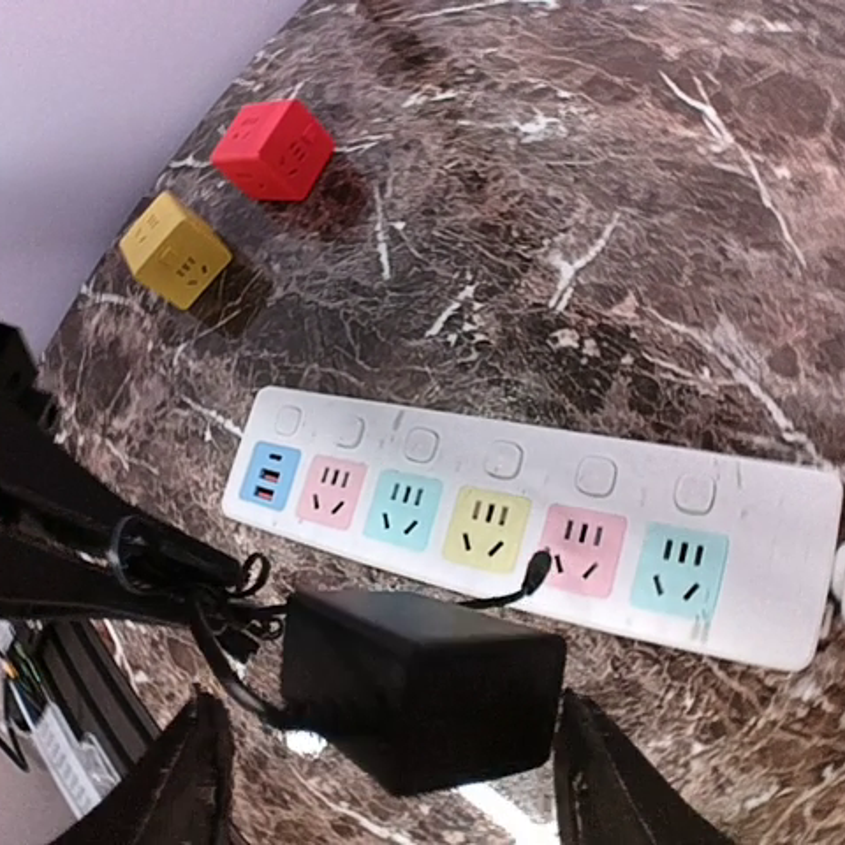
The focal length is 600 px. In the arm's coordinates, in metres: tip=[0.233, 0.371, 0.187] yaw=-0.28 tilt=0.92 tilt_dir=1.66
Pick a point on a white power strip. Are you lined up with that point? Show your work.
White power strip: pixel (689, 550)
Spot straight below the gripper: (409, 730)
Error right in the picture ~ 0.050 m
Error up in the picture ~ 0.048 m
Picture right, in the arm's axes = (cos(yaw), sin(yaw)) = (cos(-0.28), sin(-0.28)) = (0.961, -0.276)
Picture up, in the arm's axes = (-sin(yaw), cos(yaw)) = (0.276, 0.961)
Move = error right * picture right + error up * picture up = 0.050 * (0.961, -0.276) + 0.048 * (0.276, 0.961) = (0.061, 0.032) m
New position = tip + move = (0.233, 0.371) + (0.061, 0.032) = (0.294, 0.403) m
Length of the move = sqrt(0.061**2 + 0.032**2) = 0.069 m
Lined up (within 0.02 m)? 0.069 >= 0.02, so no
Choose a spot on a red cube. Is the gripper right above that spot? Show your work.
Red cube: pixel (273, 154)
Spot straight below the gripper: (409, 730)
Error right in the picture ~ -0.164 m
Error up in the picture ~ 0.340 m
Picture right, in the arm's axes = (cos(yaw), sin(yaw)) = (cos(-0.28), sin(-0.28)) = (0.961, -0.276)
Picture up, in the arm's axes = (-sin(yaw), cos(yaw)) = (0.276, 0.961)
Move = error right * picture right + error up * picture up = -0.164 * (0.961, -0.276) + 0.340 * (0.276, 0.961) = (-0.064, 0.372) m
New position = tip + move = (0.233, 0.371) + (-0.064, 0.372) = (0.169, 0.743) m
Length of the move = sqrt((-0.064)**2 + 0.372**2) = 0.377 m
Lined up (within 0.02 m)? 0.377 >= 0.02, so no
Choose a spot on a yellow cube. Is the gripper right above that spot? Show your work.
Yellow cube: pixel (171, 250)
Spot straight below the gripper: (409, 730)
Error right in the picture ~ -0.252 m
Error up in the picture ~ 0.287 m
Picture right, in the arm's axes = (cos(yaw), sin(yaw)) = (cos(-0.28), sin(-0.28)) = (0.961, -0.276)
Picture up, in the arm's axes = (-sin(yaw), cos(yaw)) = (0.276, 0.961)
Move = error right * picture right + error up * picture up = -0.252 * (0.961, -0.276) + 0.287 * (0.276, 0.961) = (-0.163, 0.345) m
New position = tip + move = (0.233, 0.371) + (-0.163, 0.345) = (0.070, 0.716) m
Length of the move = sqrt((-0.163)**2 + 0.345**2) = 0.382 m
Lined up (within 0.02 m)? 0.382 >= 0.02, so no
